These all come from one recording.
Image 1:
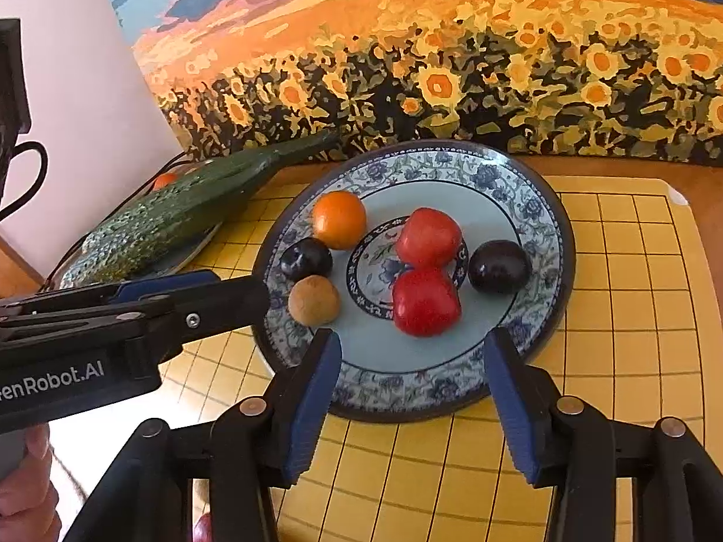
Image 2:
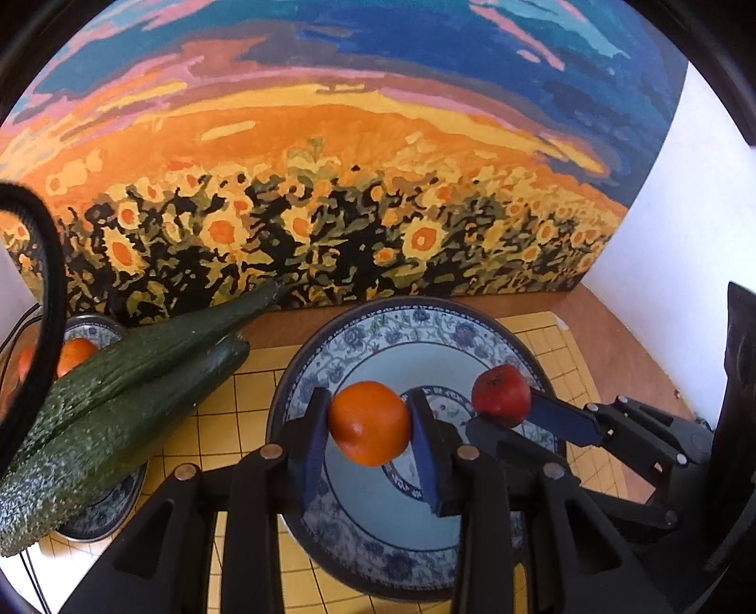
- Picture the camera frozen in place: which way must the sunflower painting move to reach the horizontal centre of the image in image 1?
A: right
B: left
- B
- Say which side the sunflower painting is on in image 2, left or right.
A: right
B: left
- B
